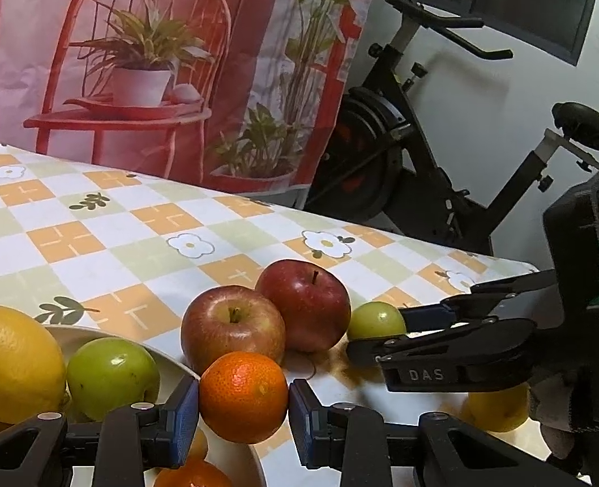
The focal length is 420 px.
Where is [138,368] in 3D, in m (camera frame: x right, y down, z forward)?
(-0.077, 0.060, 0.189)

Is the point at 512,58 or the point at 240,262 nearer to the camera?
the point at 240,262

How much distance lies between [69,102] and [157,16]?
0.250 meters

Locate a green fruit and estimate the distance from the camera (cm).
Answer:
[110,377], 17.8 cm

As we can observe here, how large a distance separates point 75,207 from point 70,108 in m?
0.466

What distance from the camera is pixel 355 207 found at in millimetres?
1496

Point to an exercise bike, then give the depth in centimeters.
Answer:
(419,159), 132.0 centimeters

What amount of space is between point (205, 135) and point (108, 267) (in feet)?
2.517

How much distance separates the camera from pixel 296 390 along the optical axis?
13.8 centimetres

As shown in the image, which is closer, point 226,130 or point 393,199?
point 226,130

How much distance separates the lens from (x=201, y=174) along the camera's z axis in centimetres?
107.6

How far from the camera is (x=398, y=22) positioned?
1289mm

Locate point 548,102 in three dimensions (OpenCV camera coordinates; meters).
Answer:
(0.875, -0.502, 1.235)

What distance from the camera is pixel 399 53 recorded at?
1.288 meters

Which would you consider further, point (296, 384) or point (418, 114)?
point (418, 114)

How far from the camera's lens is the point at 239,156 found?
1.153 meters

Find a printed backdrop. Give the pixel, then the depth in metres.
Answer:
[136, 46], 0.750 metres

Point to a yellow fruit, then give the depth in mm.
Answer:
(495, 408), 261 mm

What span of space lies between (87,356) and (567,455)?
26.4 cm

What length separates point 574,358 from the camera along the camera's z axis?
15.5 cm

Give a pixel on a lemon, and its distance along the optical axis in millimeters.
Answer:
[9, 363], 153 millimeters

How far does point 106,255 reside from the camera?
0.326 meters
